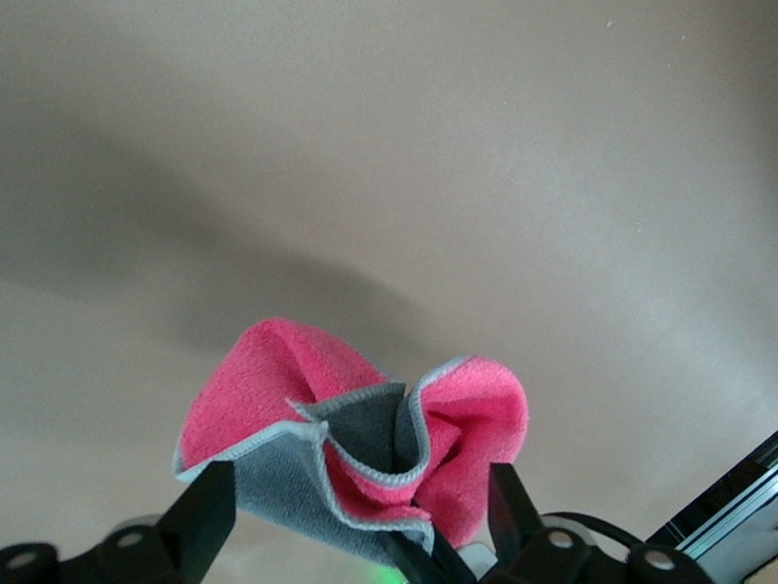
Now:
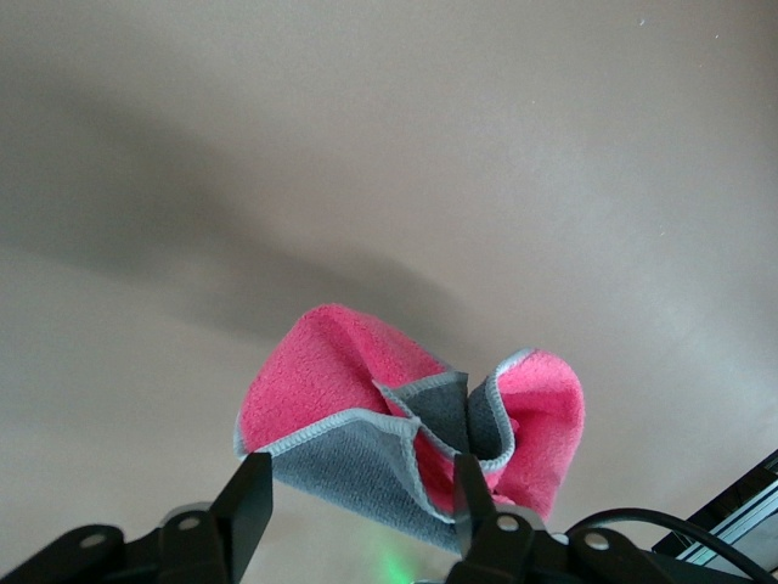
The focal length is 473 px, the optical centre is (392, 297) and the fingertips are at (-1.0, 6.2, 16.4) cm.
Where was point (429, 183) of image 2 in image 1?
[405, 183]
